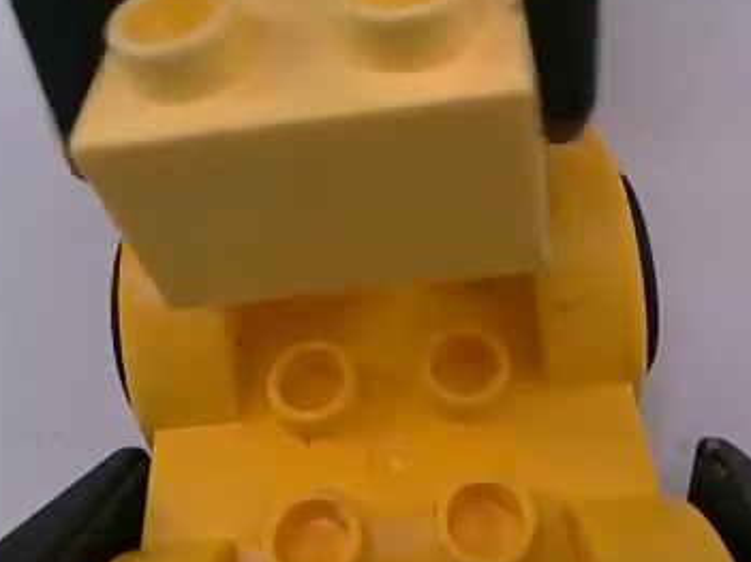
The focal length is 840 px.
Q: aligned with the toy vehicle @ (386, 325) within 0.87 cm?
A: No.
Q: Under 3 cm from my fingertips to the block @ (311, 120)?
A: No.
